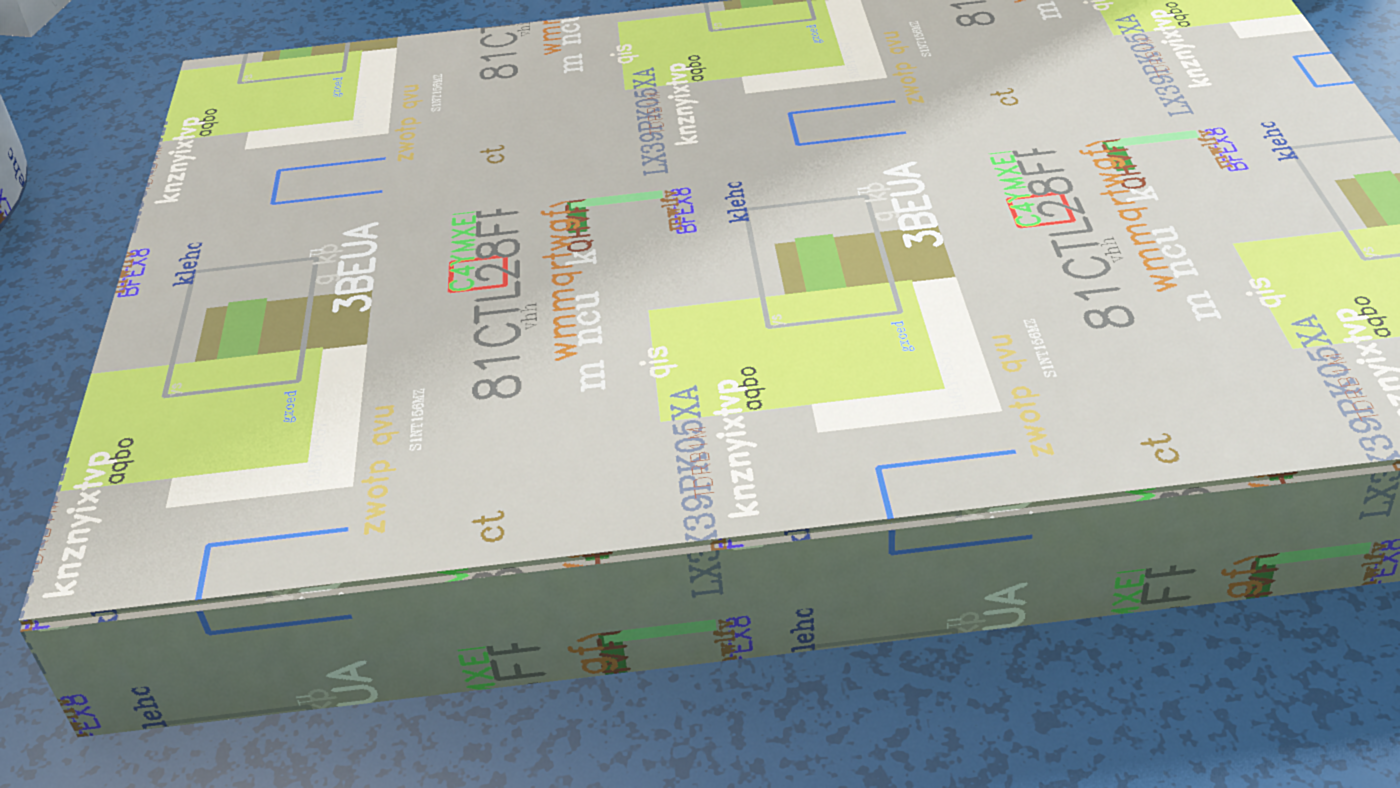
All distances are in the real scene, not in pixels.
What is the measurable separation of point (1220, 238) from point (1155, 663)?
0.066 m

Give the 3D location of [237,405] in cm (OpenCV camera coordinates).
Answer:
(-6.4, 0.2, 22.5)

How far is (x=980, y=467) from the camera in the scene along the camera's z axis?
0.205 m

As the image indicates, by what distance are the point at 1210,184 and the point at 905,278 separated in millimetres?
52

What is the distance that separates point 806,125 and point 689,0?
0.305 feet

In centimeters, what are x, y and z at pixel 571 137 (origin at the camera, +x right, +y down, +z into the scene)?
(-2.1, -4.3, 27.0)

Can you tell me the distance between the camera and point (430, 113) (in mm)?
279

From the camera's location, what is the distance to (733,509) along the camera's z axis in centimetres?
20.3

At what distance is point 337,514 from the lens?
0.681 ft

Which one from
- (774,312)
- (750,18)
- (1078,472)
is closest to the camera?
(1078,472)

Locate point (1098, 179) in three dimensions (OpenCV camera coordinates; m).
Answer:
(0.062, -0.033, 0.250)

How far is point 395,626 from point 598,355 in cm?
4.8

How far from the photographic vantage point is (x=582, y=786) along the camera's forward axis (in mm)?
201

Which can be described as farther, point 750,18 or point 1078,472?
point 750,18

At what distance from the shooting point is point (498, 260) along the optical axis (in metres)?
0.246

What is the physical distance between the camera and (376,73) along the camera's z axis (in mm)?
290

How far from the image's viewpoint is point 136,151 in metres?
0.319

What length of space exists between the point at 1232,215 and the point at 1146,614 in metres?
0.065

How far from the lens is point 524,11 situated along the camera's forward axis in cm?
35.1

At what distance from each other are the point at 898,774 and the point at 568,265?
0.091 m

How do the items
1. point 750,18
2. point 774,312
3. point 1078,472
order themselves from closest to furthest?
point 1078,472 < point 774,312 < point 750,18

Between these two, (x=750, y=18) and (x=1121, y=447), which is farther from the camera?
(x=750, y=18)
